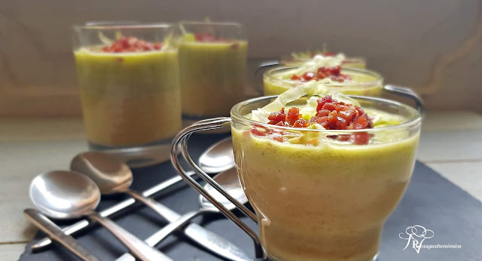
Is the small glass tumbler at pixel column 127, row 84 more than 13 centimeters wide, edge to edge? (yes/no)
No
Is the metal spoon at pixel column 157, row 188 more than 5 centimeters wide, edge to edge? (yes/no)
No
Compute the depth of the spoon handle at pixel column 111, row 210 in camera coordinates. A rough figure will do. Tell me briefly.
That's 32 centimeters.
